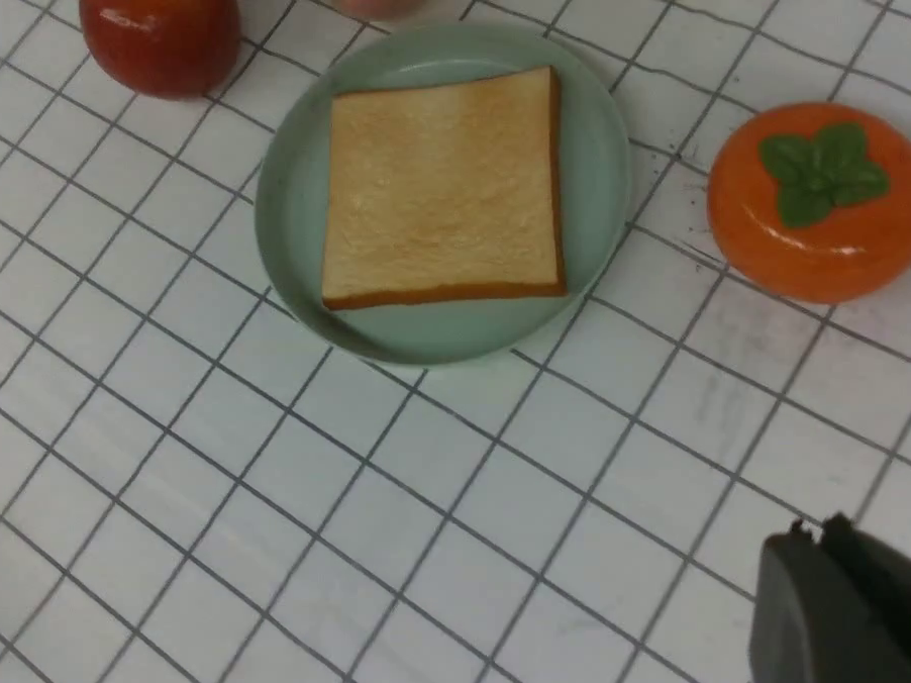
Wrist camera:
Measured across, the toast seen at 444,158 comes to 113mm.
Judging by eye, the toast seen at 444,158 is 444mm from the camera.
